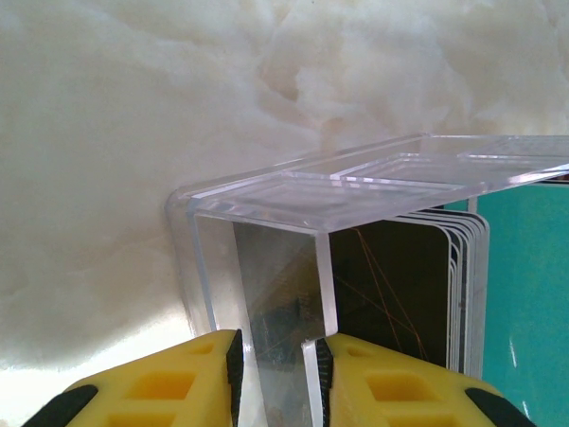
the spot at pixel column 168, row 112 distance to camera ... 93 millimeters
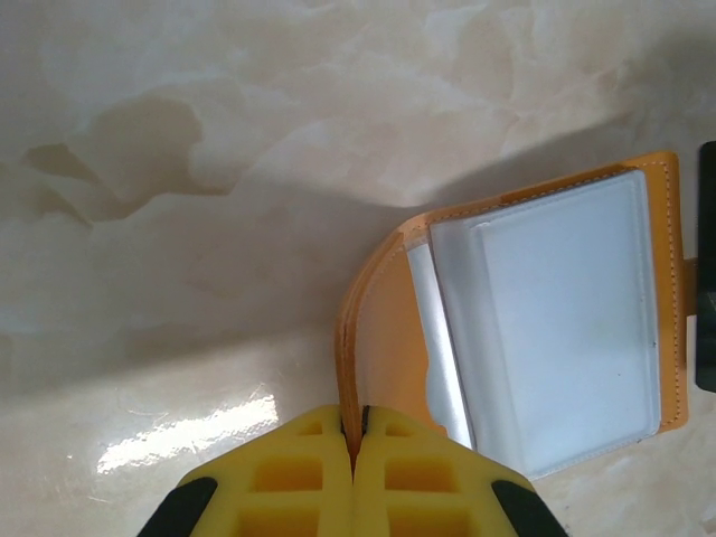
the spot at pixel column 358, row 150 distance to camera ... 127 millimeters
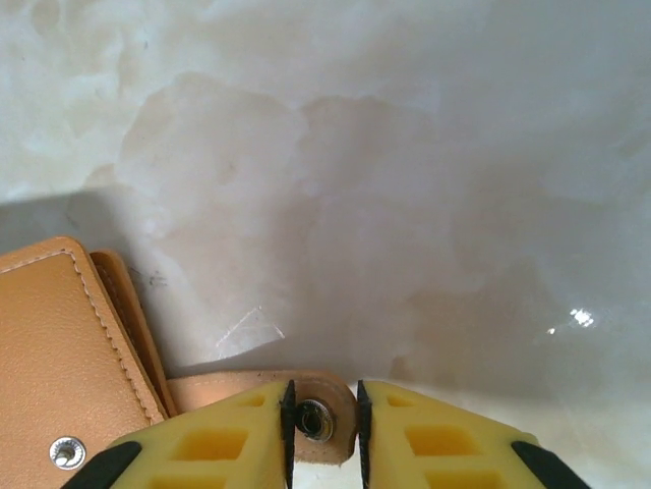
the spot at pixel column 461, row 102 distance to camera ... 82 millimeters
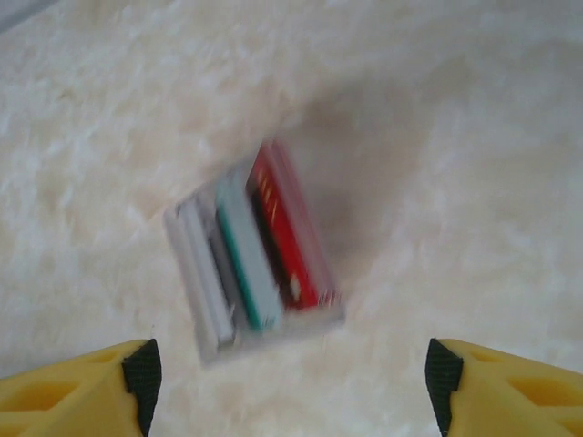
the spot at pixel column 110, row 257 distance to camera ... 313 millimeters
